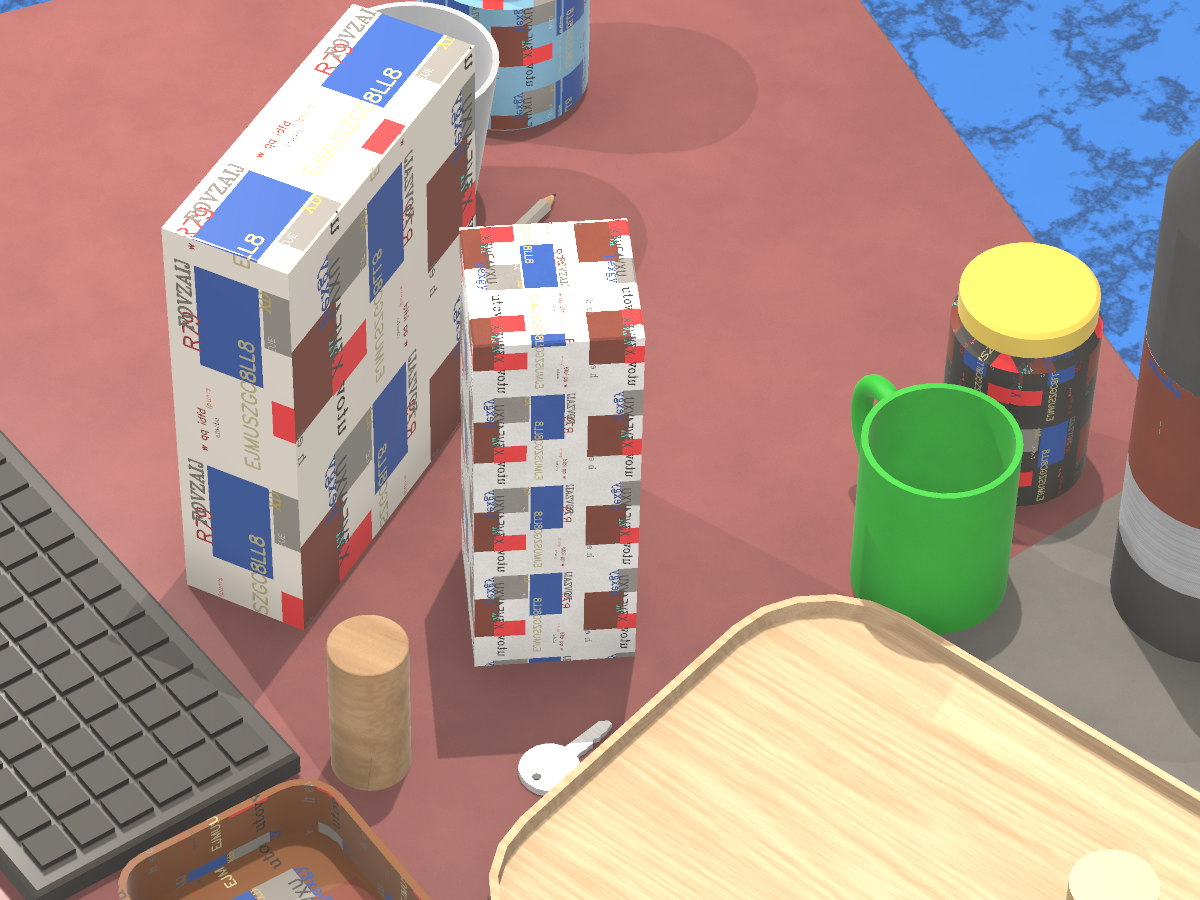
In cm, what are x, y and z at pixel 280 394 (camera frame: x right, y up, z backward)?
(-13.2, 2.3, -185.9)

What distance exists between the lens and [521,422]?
1841 mm

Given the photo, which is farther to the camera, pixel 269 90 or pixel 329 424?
pixel 269 90

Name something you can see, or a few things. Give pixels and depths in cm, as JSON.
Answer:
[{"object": "key", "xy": [557, 759], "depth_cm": 190.5}, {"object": "box", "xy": [550, 439], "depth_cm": 185.0}]

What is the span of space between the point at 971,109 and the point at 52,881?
1464 mm

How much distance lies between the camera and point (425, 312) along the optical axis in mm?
1961

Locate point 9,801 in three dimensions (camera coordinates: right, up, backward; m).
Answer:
(-0.245, -0.146, -1.868)

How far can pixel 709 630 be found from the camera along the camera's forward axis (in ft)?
6.440

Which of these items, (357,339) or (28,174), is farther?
(28,174)

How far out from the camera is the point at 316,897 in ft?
6.073

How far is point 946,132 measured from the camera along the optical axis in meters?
2.196

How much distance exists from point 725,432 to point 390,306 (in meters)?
0.201

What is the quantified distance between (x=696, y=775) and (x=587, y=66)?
1.459 feet

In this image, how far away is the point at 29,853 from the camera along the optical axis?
1.850 m

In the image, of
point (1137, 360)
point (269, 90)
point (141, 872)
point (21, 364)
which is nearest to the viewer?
point (141, 872)

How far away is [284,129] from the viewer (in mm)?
1867

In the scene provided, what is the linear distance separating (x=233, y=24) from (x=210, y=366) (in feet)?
1.366

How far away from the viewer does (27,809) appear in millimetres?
1863
